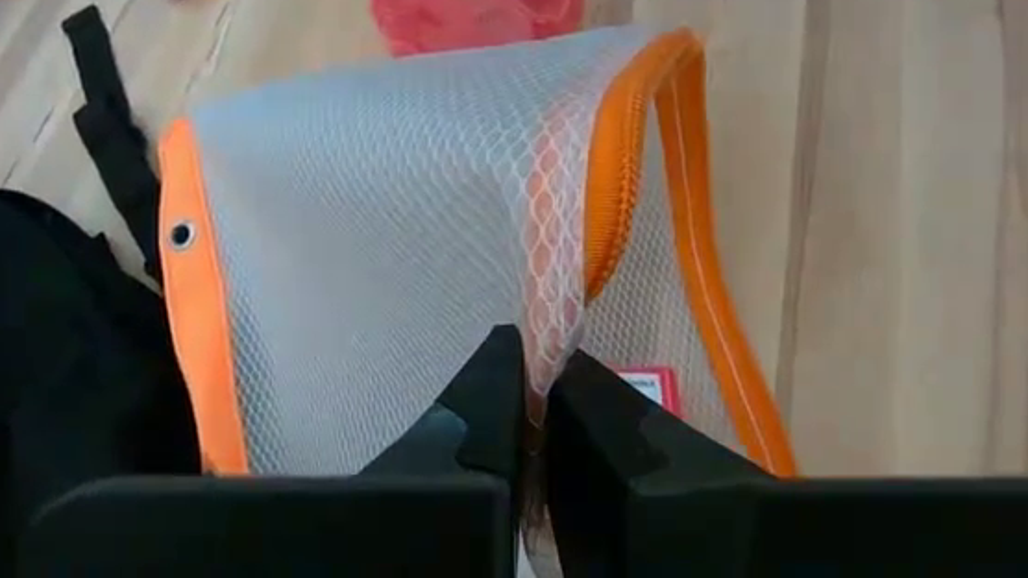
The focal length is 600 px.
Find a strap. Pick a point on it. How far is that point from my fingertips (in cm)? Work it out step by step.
Where the fingertips would meet: at (530, 355), depth ≈ 11.0 cm
Strap: at (113, 143), depth ≈ 35.1 cm
Ahead = object depth - fingertip depth = 35.1 - 11.0 = 24.1 cm
Right of the fingertips ≈ -22.3 cm
Down from the fingertips ≈ -8.3 cm
Total distance = √(ahead² + right² + down²) = √(24.1² + (-22.3)² + (-8.3)²) = 33.9 cm
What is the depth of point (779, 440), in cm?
23.3
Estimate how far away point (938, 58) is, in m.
0.29
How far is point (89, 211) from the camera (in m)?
0.36
